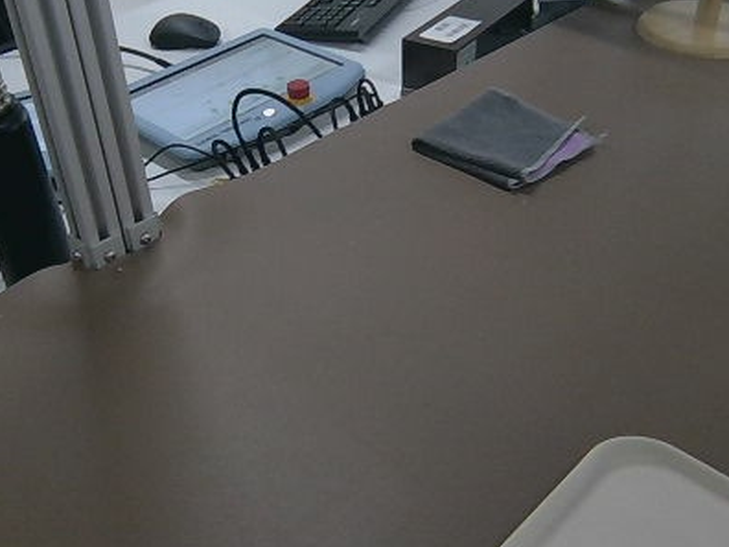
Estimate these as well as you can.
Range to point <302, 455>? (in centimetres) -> The camera is 51.1 centimetres from point <302, 455>.
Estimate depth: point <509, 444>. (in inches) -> Depth: 20.3 inches.
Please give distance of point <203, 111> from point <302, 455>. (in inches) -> I'd say 24.0 inches.
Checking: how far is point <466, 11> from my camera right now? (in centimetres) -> The camera is 114.9 centimetres from point <466, 11>.
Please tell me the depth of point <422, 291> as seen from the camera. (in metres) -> About 0.630 metres.
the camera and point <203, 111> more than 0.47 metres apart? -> Yes.
